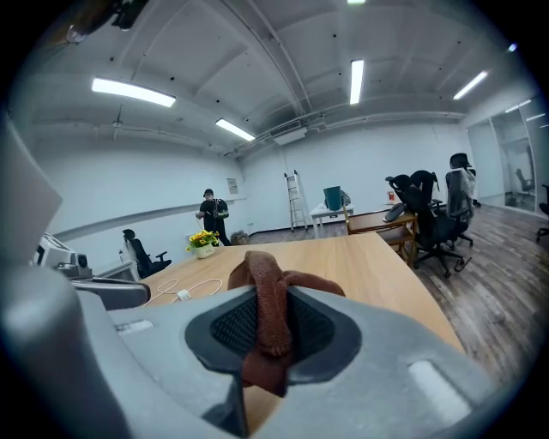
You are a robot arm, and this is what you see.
Tell me the distance from the camera to the point at (226, 117). Write numbers in words.
Two hundred thirty-nine centimetres.
farther from camera: the point at (345, 147) or the point at (257, 192)?
The point at (257, 192).
Report the depth value at the point at (255, 197). Write numbers in words.
Four hundred seventy-three centimetres.
Looking at this photo, what's the depth of the point at (166, 261)? Write numbers in words.
One hundred eighty-five centimetres.
I'd like to know which is nearer the camera: the point at (340, 219) or the point at (241, 194).
The point at (340, 219).
Roughly how far is the point at (241, 194) from the point at (340, 219) in the actual scene? Write numbers in words.
Three hundred forty-two centimetres.
